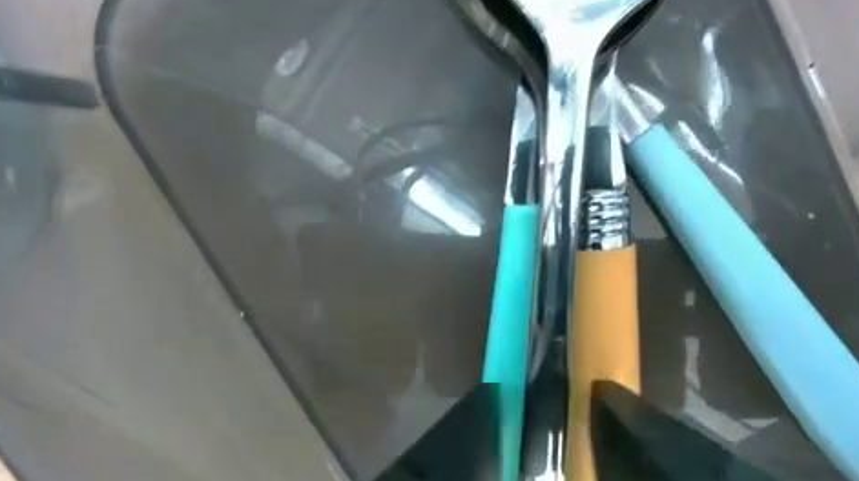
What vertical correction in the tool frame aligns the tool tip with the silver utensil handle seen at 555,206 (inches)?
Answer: up: 1.5 inches
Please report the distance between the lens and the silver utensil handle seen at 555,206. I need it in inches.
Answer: 3.9 inches
